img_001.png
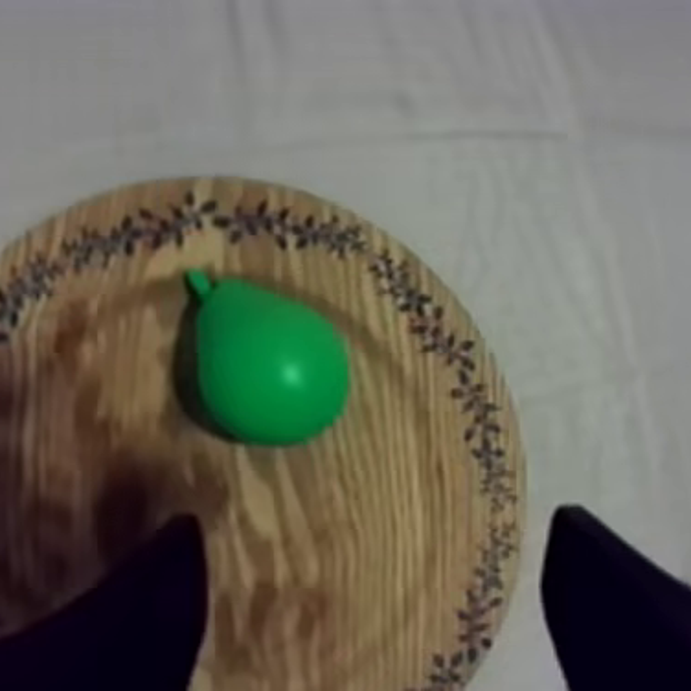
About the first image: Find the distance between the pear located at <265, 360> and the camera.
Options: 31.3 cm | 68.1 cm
31.3 cm
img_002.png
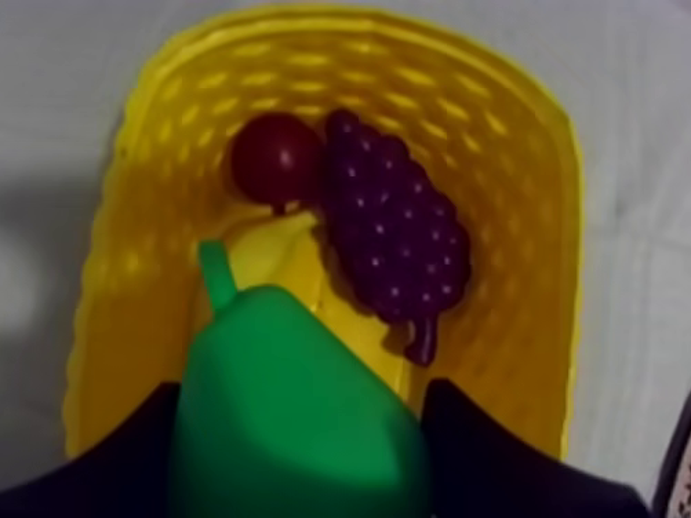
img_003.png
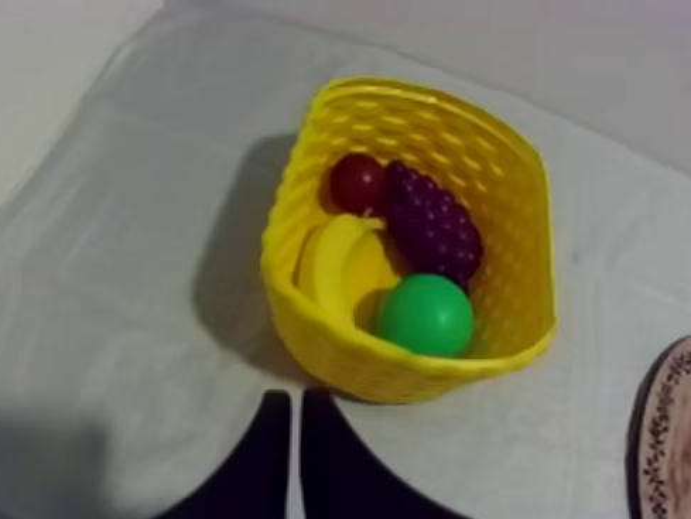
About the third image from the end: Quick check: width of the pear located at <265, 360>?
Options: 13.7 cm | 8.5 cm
8.5 cm
